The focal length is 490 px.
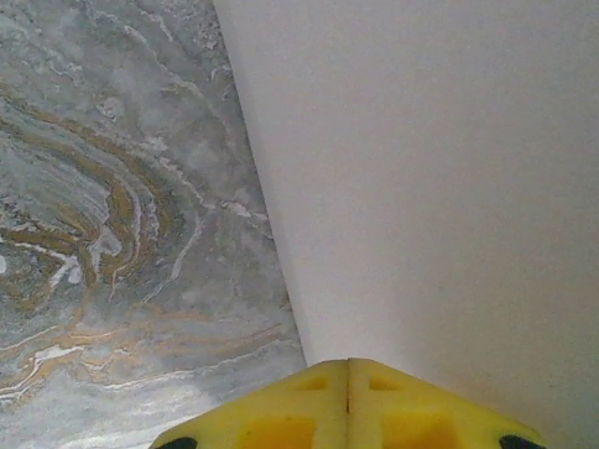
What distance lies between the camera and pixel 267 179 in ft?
0.510

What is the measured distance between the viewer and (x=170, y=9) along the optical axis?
142 mm

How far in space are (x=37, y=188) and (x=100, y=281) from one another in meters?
0.031

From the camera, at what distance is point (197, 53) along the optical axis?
0.148m

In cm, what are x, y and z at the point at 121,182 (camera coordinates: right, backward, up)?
(-5.0, -14.2, 1.2)

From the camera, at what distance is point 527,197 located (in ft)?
0.214

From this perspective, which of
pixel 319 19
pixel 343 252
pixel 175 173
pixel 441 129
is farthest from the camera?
pixel 175 173

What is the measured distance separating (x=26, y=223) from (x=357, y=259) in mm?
87

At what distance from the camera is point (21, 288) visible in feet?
0.439

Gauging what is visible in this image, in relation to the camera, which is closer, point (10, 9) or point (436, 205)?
point (436, 205)

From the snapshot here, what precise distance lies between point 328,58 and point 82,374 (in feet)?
0.366

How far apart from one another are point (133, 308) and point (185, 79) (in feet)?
0.230

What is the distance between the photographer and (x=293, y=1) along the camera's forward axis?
10.9cm

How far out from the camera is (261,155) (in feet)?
0.504

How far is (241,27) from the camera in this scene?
0.138 m

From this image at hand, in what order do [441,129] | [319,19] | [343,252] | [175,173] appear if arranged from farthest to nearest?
[175,173] > [343,252] > [319,19] > [441,129]

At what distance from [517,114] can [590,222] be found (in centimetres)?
1.7

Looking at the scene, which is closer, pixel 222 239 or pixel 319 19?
pixel 319 19

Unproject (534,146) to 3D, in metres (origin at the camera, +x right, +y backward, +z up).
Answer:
(0.032, -0.062, 0.010)

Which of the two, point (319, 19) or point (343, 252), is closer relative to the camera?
point (319, 19)

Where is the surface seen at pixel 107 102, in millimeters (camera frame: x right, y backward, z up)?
(-53, -137, 34)

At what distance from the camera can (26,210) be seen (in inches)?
5.18

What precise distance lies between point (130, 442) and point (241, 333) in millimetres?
46
